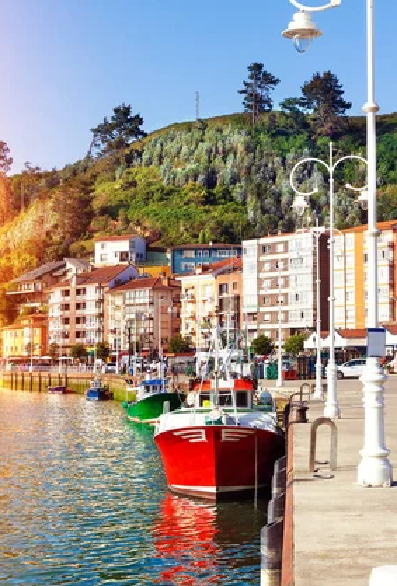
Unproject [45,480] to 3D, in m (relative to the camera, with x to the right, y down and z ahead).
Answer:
(-5.90, 7.24, 34.80)

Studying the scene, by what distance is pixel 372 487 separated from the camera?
15.4 meters

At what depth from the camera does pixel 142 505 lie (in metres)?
27.8

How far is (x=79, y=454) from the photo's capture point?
144ft

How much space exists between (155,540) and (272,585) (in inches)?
394

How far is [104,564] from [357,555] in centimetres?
1034

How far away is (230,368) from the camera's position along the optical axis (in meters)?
56.0

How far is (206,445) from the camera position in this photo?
26.6 m

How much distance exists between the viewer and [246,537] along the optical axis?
2204cm

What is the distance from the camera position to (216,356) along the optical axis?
29.9m

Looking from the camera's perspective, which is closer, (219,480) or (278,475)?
(278,475)

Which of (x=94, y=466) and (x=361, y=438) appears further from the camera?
(x=94, y=466)

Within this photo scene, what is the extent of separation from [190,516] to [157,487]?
6.53 meters

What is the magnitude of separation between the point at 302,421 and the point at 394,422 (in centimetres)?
354

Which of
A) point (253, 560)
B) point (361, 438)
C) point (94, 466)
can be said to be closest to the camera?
point (253, 560)

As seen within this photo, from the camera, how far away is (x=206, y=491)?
89.0 ft

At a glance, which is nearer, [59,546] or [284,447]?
[59,546]

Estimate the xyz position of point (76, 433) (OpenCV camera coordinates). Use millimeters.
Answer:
(-7619, 8815, 56305)

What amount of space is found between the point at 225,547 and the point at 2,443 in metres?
32.6

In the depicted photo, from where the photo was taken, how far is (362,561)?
9.70 m

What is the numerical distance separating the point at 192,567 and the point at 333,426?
4.27 metres

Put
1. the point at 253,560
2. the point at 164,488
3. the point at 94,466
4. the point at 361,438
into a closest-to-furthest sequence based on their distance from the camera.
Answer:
the point at 253,560
the point at 361,438
the point at 164,488
the point at 94,466

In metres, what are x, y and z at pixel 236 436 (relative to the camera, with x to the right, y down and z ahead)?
(1.12, 4.25, 26.57)
